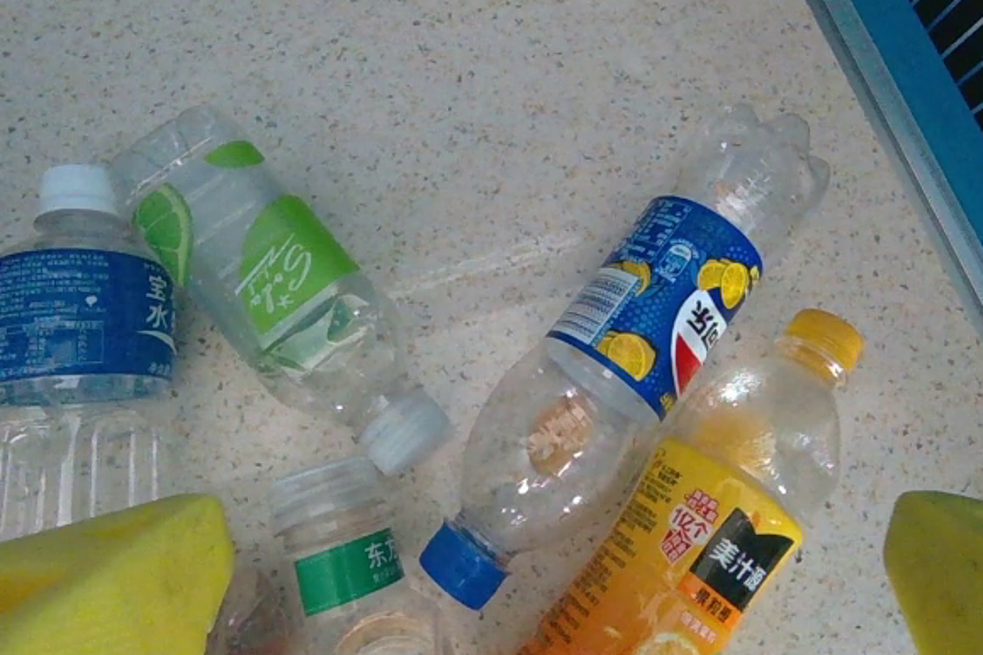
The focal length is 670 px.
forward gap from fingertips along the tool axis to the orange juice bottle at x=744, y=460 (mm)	113
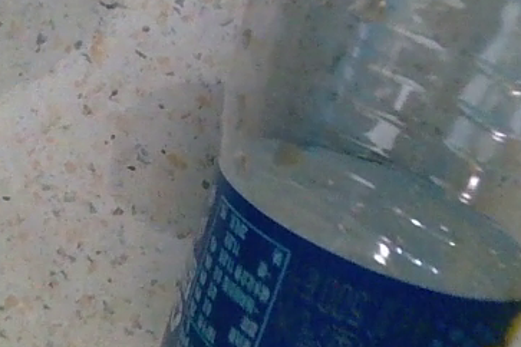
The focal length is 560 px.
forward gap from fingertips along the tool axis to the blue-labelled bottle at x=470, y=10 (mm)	50
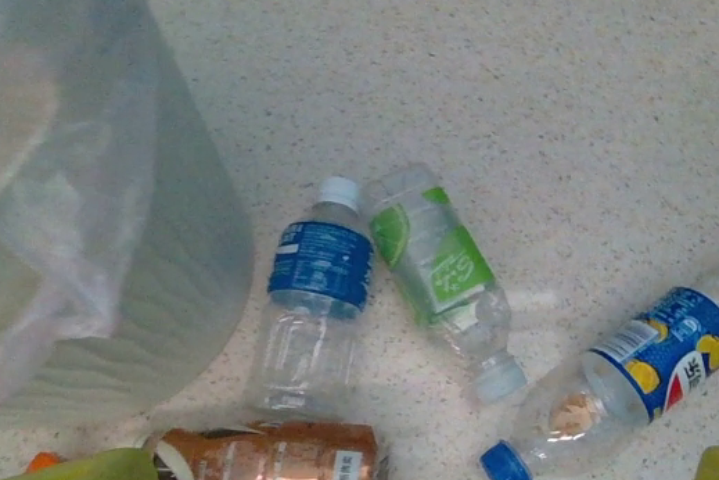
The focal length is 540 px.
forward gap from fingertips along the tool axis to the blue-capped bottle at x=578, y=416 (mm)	175
